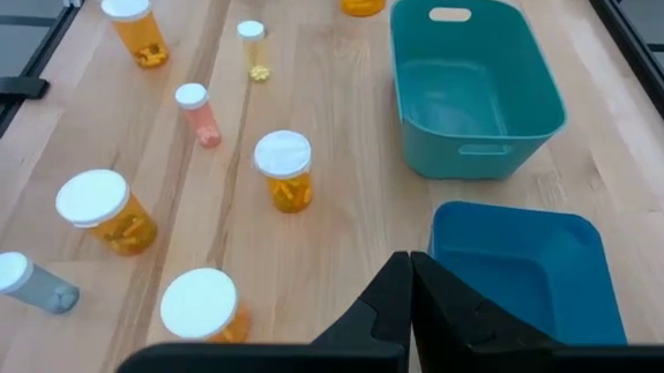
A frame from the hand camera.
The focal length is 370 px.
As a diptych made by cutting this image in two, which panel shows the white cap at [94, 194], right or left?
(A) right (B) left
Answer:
(B) left
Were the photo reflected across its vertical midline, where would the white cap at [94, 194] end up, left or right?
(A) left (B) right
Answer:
(B) right
